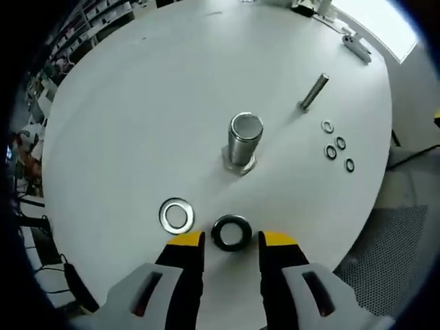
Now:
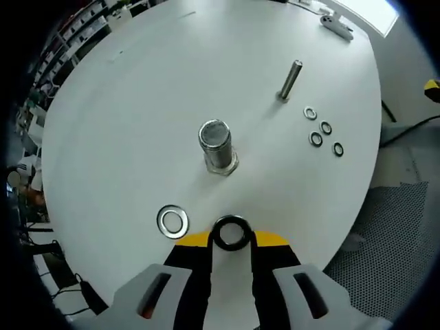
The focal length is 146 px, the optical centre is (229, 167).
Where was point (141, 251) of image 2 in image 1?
[136, 242]
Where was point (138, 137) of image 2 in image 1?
[152, 122]
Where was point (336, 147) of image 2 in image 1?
[348, 163]
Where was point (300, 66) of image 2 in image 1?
[327, 79]
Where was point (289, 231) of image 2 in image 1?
[296, 240]
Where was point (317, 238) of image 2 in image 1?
[320, 250]
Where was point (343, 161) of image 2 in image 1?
[353, 177]
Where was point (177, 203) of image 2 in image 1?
[184, 197]
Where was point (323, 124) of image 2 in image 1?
[338, 138]
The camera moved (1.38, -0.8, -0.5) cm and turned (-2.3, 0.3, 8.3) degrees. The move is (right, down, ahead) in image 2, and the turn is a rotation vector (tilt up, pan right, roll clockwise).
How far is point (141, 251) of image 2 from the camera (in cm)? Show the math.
In image 1: (136, 242)
Lens distortion: too large to triangulate
Depth ≈ 12.8 cm
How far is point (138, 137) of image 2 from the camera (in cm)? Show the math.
In image 1: (152, 122)
Lens distortion: too large to triangulate
Depth ≈ 15.5 cm
